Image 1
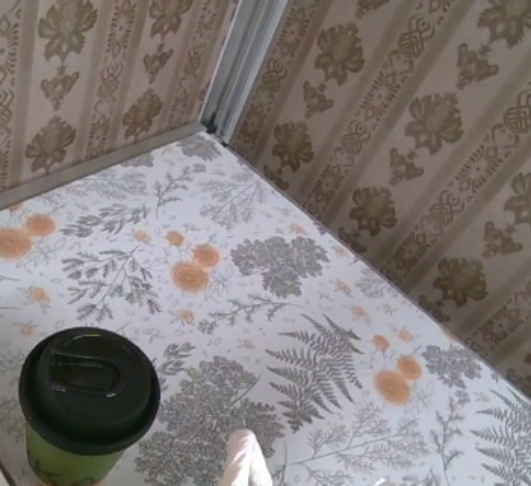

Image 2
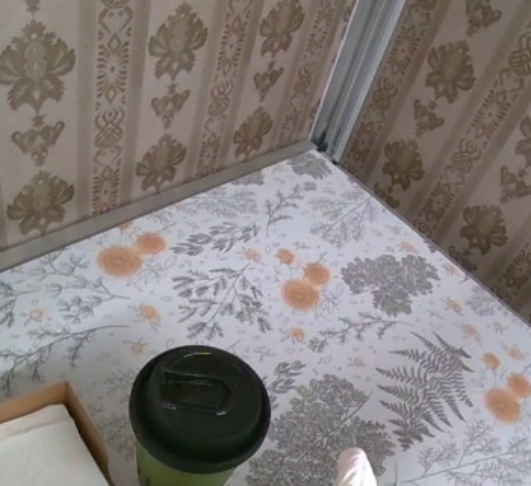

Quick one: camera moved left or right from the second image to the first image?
right
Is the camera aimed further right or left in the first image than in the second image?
right
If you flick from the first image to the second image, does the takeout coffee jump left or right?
right
